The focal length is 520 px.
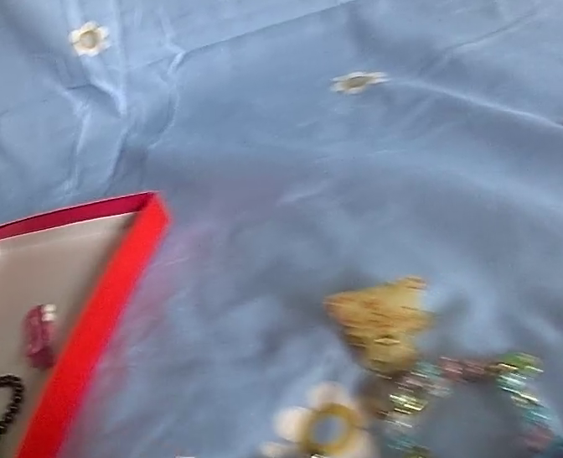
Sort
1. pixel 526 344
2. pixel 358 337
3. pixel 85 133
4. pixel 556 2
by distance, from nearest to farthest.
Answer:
pixel 526 344 < pixel 358 337 < pixel 556 2 < pixel 85 133

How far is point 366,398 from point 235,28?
435 millimetres

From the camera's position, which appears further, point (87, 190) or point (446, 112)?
point (87, 190)

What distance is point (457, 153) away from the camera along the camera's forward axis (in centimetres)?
30.1

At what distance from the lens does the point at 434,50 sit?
1.348ft

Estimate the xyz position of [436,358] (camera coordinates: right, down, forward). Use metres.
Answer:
(0.066, 0.053, 0.204)

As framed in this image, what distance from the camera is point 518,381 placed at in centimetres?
17.9

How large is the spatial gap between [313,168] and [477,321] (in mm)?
162

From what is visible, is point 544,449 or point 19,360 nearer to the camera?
point 544,449

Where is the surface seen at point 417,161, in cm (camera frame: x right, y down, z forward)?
(8.1, -4.3, 30.5)

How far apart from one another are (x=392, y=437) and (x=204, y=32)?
47.5 cm

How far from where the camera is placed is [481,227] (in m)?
0.245

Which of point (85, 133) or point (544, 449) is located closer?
point (544, 449)

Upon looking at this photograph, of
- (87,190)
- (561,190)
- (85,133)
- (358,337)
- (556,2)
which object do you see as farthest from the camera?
(85,133)

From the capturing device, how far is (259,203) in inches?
13.59

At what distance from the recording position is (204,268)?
0.320m

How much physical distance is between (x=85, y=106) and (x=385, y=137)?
0.388 meters

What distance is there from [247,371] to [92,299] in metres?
0.112

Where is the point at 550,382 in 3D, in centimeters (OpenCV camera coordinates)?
(10.4, 5.5, 17.2)

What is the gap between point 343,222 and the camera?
294 millimetres

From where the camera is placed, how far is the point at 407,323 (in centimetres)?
20.9

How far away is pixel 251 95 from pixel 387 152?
19.6 centimetres

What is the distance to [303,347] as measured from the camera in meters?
0.238
